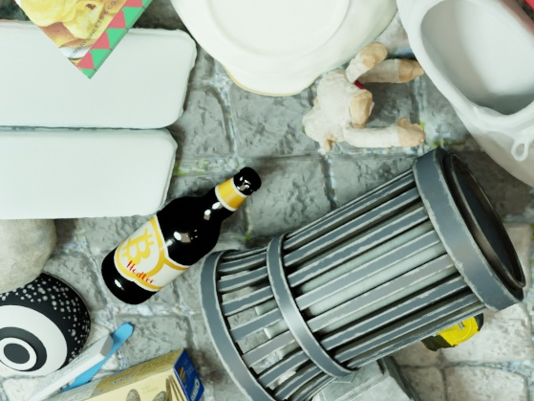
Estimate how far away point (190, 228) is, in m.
0.78
